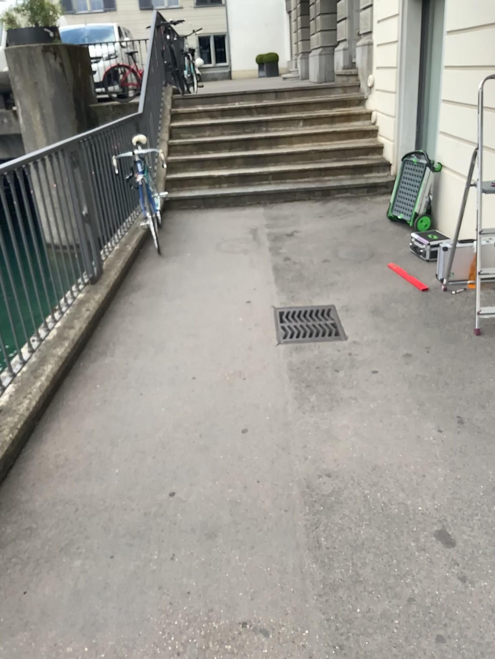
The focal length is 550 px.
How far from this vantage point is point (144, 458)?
2412 millimetres

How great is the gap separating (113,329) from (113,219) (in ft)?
4.79

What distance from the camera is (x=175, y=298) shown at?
415 cm

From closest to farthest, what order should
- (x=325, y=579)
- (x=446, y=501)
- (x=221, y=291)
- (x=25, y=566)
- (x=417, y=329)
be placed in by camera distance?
(x=325, y=579), (x=25, y=566), (x=446, y=501), (x=417, y=329), (x=221, y=291)

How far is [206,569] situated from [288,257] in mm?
3365

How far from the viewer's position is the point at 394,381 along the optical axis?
289cm

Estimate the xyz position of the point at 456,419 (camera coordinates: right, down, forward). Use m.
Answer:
(0.95, 0.44, 2.52)

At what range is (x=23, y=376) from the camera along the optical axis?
110 inches

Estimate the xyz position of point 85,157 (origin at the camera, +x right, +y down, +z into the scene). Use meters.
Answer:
(-1.18, -1.21, 4.05)

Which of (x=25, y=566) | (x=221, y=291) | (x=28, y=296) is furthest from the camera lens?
(x=221, y=291)

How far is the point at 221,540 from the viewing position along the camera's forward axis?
1.95 m

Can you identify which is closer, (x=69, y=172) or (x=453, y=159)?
(x=69, y=172)

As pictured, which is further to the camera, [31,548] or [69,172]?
[69,172]

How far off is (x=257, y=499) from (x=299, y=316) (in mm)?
1761

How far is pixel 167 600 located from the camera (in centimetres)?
174

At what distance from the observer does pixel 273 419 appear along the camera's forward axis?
2.64 metres

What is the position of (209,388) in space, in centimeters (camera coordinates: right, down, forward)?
(-20, 35, 293)

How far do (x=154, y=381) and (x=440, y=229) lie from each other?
126 inches

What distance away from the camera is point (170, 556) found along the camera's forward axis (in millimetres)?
1900

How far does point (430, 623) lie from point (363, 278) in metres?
2.99

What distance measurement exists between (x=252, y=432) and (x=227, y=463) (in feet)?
0.81

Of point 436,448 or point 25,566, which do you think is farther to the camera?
point 436,448

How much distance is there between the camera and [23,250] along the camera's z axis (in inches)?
113
